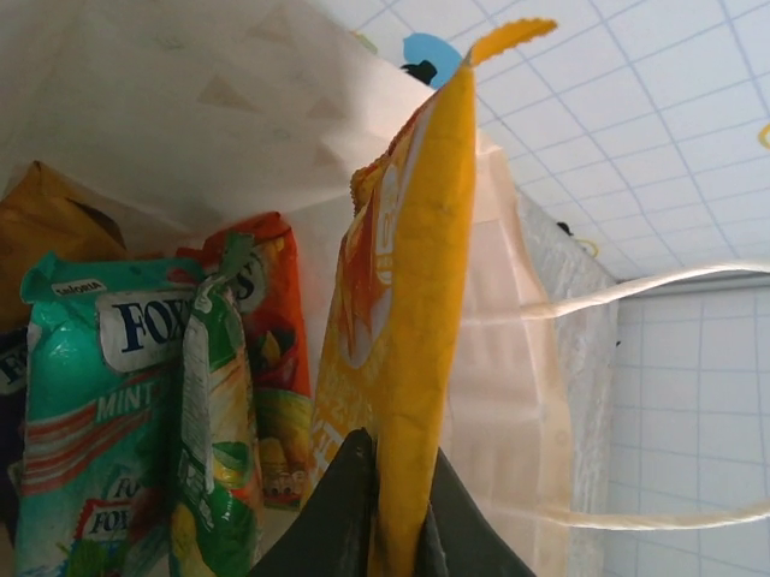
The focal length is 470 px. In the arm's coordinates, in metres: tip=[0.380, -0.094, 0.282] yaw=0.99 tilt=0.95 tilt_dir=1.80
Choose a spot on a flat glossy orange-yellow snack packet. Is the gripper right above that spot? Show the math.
Flat glossy orange-yellow snack packet: at (403, 301)
Going straight down, the gripper lands at: (152, 406)
Gap right in the picture ≈ -0.017 m (as if seen from straight overhead; perspective puts the point's pixel right of the landing spot)
Gap up in the picture ≈ 0.027 m
Picture right, in the arm's axes = (cos(yaw), sin(yaw)) = (cos(0.99), sin(0.99)) = (0.549, 0.836)
Picture up, in the arm's axes = (-sin(yaw), cos(yaw)) = (-0.836, 0.549)
Move = gap right × picture right + gap up × picture up = -0.017 × (0.549, 0.836) + 0.027 × (-0.836, 0.549) = (-0.032, 0.001) m
New position = tip + move = (0.380, -0.094) + (-0.032, 0.001) = (0.348, -0.093) m
Distance to move = √((-0.032)² + 0.001²) = 0.032 m
Lined up (within 0.02 m)? 0.032 ≥ 0.02, so no
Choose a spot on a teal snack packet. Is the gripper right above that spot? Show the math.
Teal snack packet: at (84, 409)
Going straight down, the gripper lands at: (152, 406)
Gap right in the picture ≈ -0.028 m
Gap up in the picture ≈ 0.002 m
Picture right, in the arm's axes = (cos(yaw), sin(yaw)) = (cos(0.99), sin(0.99)) = (0.549, 0.836)
Picture up, in the arm's axes = (-sin(yaw), cos(yaw)) = (-0.836, 0.549)
Move = gap right × picture right + gap up × picture up = -0.028 × (0.549, 0.836) + 0.002 × (-0.836, 0.549) = (-0.017, -0.022) m
New position = tip + move = (0.380, -0.094) + (-0.017, -0.022) = (0.363, -0.116) m
Distance to move = √((-0.017)² + (-0.022)²) = 0.028 m
Lined up (within 0.02 m)? 0.028 ≥ 0.02, so no
